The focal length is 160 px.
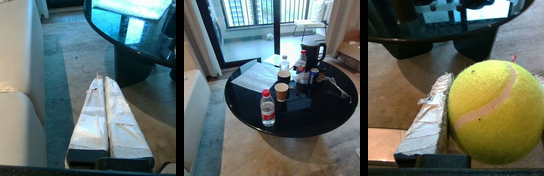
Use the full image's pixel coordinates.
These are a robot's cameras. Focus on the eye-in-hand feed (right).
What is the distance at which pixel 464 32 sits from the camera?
0.453m

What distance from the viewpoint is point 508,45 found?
1022mm

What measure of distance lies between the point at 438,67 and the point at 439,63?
0.028 meters

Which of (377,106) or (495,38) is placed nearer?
(495,38)

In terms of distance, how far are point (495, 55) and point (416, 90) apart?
51.9 centimetres

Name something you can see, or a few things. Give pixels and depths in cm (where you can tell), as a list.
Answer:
- tennis ball (496, 111)
- rug (384, 97): 88.6 cm

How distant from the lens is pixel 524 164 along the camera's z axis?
2.032 feet

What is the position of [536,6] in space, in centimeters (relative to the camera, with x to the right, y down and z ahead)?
(68.2, -69.2, 124.4)

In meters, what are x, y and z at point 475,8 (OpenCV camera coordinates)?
(0.066, -0.266, 0.522)

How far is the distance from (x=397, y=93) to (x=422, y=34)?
515mm

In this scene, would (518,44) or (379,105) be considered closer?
(379,105)

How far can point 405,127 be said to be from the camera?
781 mm

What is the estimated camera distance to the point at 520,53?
97.2cm

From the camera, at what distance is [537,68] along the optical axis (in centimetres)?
89.2

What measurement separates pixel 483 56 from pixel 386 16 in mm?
519

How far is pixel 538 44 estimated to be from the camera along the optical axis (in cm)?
99.9

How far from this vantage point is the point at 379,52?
1.082 metres

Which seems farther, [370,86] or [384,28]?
[370,86]
